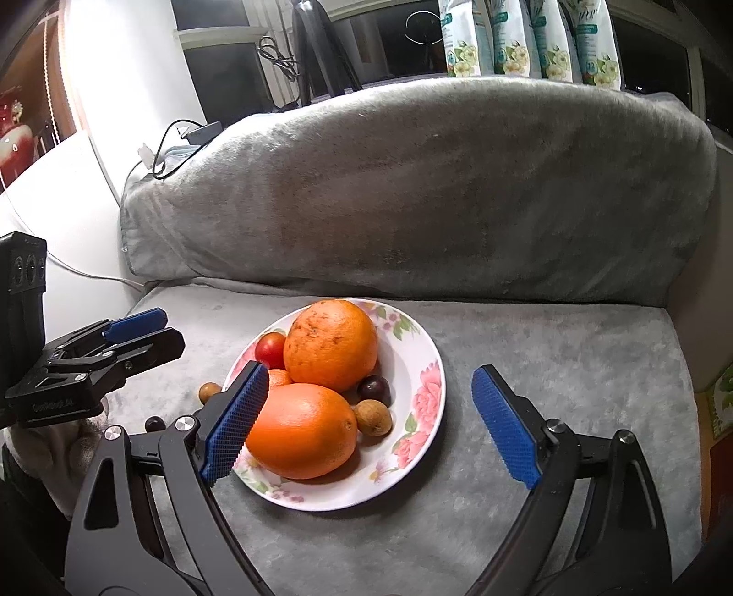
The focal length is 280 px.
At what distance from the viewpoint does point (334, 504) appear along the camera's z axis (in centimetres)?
12.6

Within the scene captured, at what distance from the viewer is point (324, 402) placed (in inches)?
5.95

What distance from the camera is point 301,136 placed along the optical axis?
203 mm

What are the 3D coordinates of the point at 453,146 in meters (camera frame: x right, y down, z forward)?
(0.061, -0.102, 0.177)

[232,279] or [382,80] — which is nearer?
[232,279]

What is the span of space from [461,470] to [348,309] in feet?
0.45

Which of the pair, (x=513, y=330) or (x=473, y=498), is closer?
(x=473, y=498)

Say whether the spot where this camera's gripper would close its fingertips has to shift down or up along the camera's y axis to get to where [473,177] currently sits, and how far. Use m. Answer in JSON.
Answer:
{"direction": "up", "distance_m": 0.119}

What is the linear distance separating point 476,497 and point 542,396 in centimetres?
8.7

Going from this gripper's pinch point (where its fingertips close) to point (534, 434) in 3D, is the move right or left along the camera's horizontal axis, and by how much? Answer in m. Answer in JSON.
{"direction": "right", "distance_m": 0.048}

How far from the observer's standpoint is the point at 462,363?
0.21m

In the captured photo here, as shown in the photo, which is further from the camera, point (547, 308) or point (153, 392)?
point (153, 392)

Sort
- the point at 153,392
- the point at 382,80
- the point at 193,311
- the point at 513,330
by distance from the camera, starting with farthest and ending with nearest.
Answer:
1. the point at 382,80
2. the point at 193,311
3. the point at 153,392
4. the point at 513,330

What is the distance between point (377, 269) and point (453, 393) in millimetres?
139

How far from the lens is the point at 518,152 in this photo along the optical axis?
162mm

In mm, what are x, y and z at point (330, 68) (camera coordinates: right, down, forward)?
(-43, -249, 244)

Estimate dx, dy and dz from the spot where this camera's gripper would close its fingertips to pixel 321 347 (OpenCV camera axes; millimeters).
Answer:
(-32, 3, 56)

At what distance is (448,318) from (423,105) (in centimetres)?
17.9

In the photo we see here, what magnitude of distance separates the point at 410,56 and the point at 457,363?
979 millimetres

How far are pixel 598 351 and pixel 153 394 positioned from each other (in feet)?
1.55

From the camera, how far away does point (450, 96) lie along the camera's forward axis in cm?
15.5

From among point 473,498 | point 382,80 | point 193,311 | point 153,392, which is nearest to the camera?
point 473,498

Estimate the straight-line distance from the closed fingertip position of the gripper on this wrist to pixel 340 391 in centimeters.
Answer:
7.6

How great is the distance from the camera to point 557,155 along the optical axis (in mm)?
150

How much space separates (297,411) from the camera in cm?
14.4

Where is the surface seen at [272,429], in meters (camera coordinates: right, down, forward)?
(-0.055, 0.080, 0.140)

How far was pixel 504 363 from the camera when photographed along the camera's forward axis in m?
0.20
